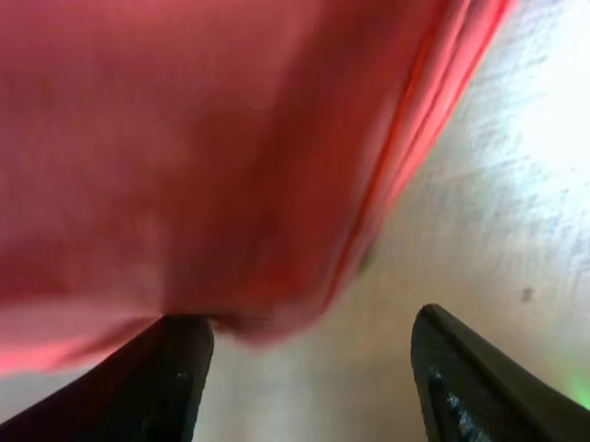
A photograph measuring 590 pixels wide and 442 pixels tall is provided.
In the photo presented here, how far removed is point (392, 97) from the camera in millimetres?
75

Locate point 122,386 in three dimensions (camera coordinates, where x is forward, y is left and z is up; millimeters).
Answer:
(68, 29, -28)

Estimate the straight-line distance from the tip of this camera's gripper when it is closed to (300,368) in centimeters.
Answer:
4.3

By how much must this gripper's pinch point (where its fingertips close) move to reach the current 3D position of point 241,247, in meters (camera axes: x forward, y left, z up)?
(0.003, 0.016, 0.028)

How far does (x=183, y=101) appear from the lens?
0.252 ft

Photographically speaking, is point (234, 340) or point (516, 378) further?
point (234, 340)

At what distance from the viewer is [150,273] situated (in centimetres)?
10.1

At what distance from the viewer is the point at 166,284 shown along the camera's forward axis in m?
0.103

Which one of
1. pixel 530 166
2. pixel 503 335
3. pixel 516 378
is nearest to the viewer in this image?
pixel 516 378

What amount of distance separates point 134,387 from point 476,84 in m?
0.085

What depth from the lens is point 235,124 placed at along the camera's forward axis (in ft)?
0.261

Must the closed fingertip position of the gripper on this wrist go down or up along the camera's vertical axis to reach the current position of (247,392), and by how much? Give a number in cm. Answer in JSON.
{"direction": "down", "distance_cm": 2.7}

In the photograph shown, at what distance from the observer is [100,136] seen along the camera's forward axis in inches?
3.19

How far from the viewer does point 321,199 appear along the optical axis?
0.090 metres

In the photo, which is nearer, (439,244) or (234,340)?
(439,244)

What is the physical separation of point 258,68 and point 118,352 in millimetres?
58

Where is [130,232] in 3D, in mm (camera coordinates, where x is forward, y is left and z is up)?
(94, 38, -3)

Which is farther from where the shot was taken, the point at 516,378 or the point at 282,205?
the point at 282,205

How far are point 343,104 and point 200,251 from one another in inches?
1.92

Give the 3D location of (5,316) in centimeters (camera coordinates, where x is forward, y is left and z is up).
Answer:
(11.0, 7.8, -2.6)

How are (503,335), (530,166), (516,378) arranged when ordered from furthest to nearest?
(503,335) > (530,166) > (516,378)

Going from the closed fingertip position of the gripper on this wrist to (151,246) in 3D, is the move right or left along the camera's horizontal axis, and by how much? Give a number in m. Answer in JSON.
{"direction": "left", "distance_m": 0.038}

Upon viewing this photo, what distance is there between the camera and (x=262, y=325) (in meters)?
0.119

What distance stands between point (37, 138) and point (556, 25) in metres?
0.101

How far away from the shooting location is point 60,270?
0.332 feet

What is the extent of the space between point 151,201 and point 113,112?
0.021 meters

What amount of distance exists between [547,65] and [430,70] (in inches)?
0.95
